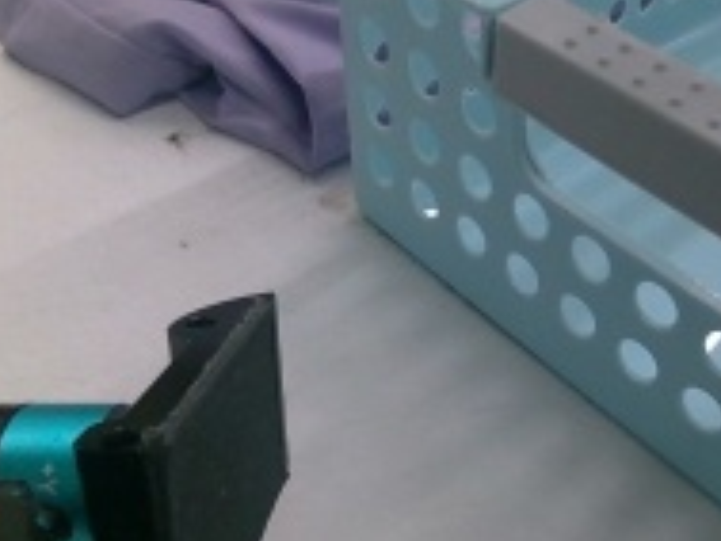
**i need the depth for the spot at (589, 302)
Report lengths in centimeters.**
15.9

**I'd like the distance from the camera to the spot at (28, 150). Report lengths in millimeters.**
238

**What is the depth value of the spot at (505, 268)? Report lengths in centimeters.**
17.6

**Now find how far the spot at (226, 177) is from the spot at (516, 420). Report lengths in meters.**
0.106

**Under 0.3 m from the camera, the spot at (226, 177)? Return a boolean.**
True

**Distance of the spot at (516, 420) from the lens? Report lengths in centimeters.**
17.2

